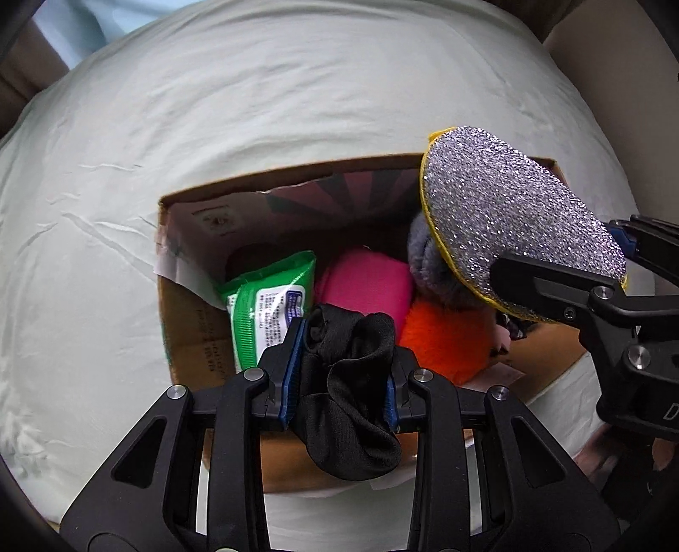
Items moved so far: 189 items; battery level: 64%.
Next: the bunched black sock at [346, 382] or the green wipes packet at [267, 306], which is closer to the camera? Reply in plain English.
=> The bunched black sock.
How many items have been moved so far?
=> So far, 189 items have been moved.
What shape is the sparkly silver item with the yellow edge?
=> It is a flat, rounded oval.
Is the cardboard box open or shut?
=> The cardboard box is open at the top.
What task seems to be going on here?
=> Grippers seem to be moving assorted items into or out of a cardboard box.
